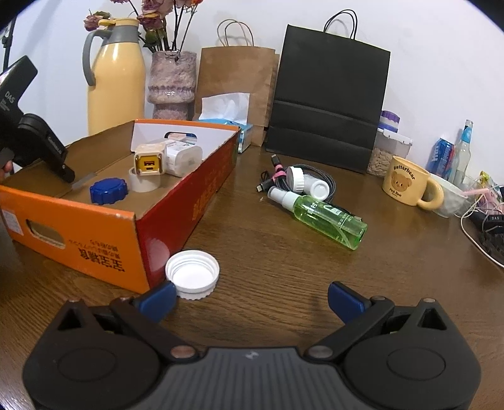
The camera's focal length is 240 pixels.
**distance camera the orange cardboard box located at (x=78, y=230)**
12.9 centimetres.

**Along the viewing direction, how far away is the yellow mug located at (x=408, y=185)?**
39.0 centimetres.

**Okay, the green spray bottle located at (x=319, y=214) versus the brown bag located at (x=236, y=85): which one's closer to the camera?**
The green spray bottle.

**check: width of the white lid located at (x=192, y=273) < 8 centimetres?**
Yes.

